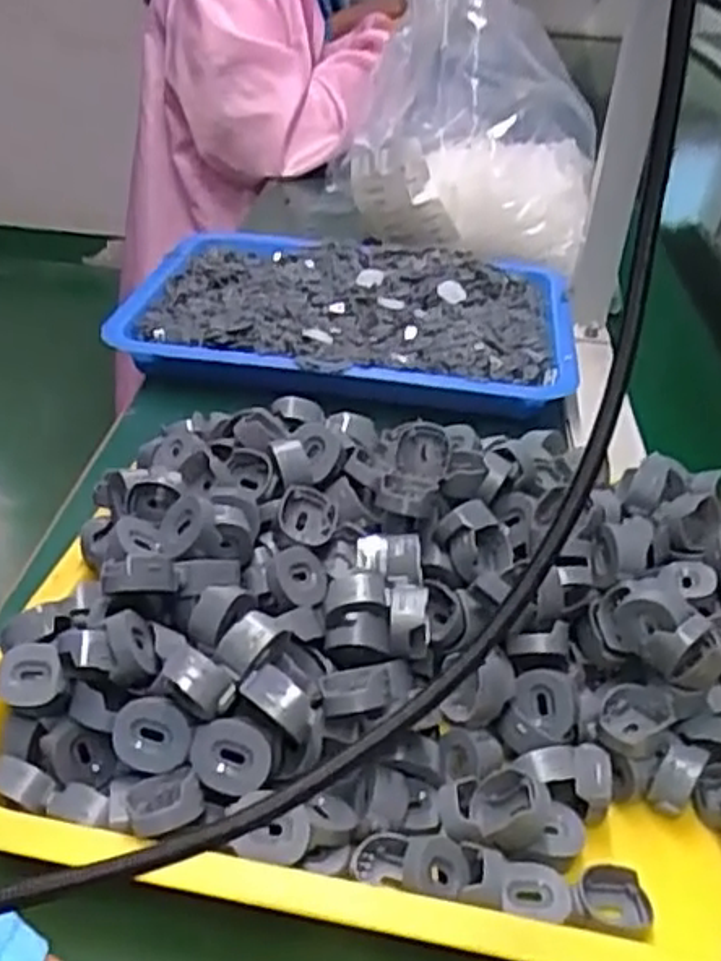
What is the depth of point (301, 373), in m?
0.701
